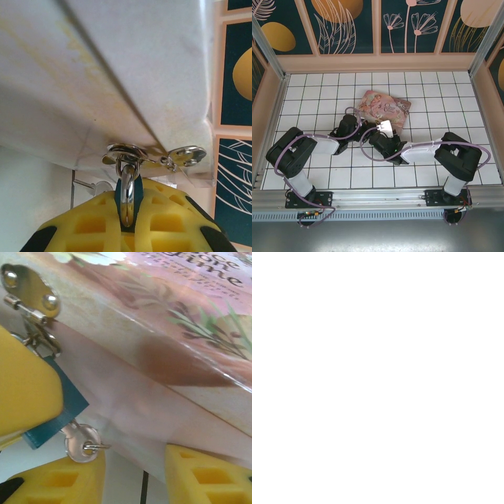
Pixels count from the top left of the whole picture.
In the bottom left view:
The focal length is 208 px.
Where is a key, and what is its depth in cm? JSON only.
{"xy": [82, 444], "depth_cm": 7.4}
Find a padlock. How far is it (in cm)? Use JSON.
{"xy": [71, 402], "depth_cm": 7.3}
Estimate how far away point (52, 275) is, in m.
0.061
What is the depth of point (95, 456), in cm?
7.7
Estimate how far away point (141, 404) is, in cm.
8.0
